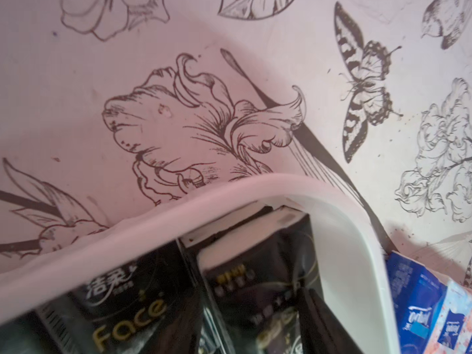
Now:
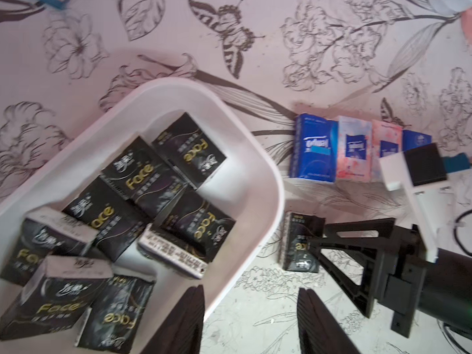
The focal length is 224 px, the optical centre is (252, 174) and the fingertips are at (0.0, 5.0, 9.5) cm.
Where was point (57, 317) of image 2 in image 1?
out of view
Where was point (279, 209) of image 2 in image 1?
out of view
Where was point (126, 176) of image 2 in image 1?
[99, 319]
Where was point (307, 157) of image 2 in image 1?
[403, 337]
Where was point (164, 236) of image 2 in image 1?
out of view
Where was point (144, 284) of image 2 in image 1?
out of view
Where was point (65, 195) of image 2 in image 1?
out of view
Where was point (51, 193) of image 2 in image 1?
out of view
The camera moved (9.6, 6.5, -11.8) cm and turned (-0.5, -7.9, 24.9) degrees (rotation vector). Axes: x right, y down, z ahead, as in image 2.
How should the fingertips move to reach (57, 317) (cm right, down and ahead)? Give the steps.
Match in image 1: out of view, so can't triangulate
Estimated depth ≈ 17.7 cm
Right of the camera ≈ -15.4 cm
Down from the camera ≈ 10.6 cm
From the fingertips = (right, down, depth) - fingertips = (-15.4, 10.6, 17.7) - (0.0, 5.0, 9.5) = (-15.4, 5.6, 8.2) cm
Between the fingers? no
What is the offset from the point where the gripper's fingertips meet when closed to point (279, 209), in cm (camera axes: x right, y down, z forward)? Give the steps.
Match in image 1: out of view, so can't triangulate
Estimated depth ≈ 20.4 cm
Right of the camera ≈ 2.4 cm
Down from the camera ≈ 3.0 cm
From the fingertips = (right, down, depth) - fingertips = (2.4, 3.0, 20.4) - (0.0, 5.0, 9.5) = (2.4, -2.0, 10.9) cm
Between the fingers? no
